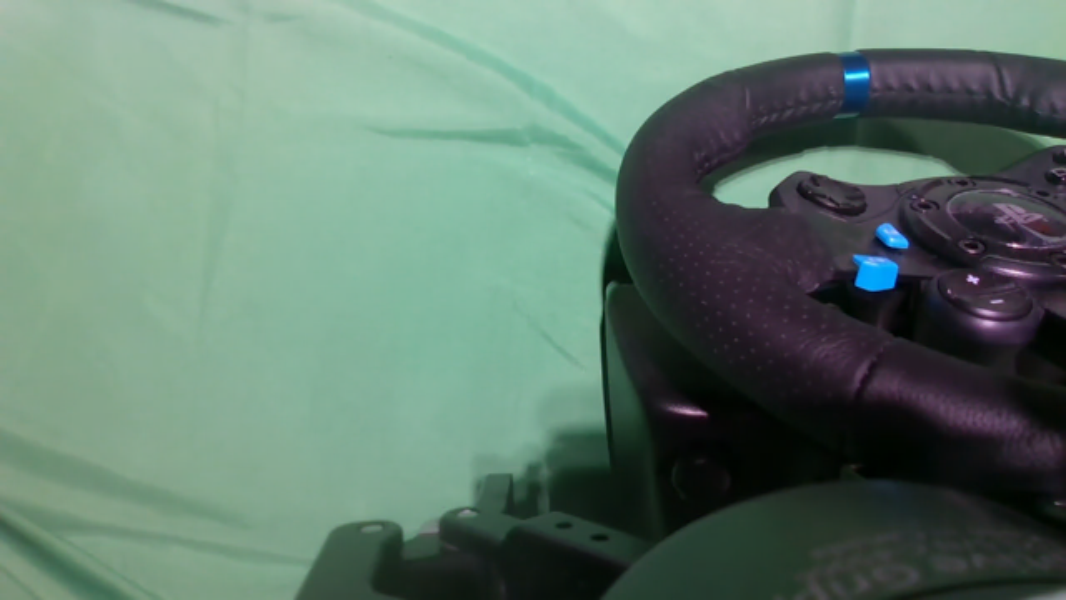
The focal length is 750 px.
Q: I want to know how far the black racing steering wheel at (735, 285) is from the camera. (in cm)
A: 21.5 centimeters
